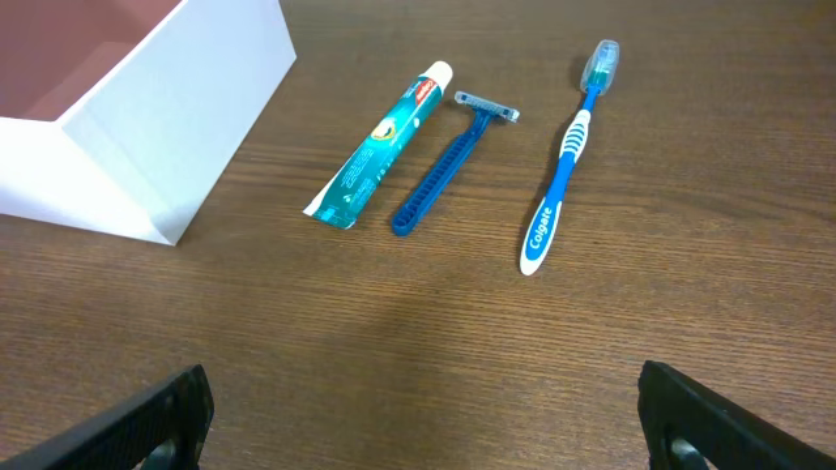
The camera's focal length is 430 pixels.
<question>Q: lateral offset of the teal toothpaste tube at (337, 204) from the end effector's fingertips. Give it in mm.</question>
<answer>Just about 46 mm left.</answer>
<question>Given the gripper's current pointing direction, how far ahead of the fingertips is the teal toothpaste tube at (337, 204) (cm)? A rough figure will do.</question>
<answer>Close to 16 cm.</answer>
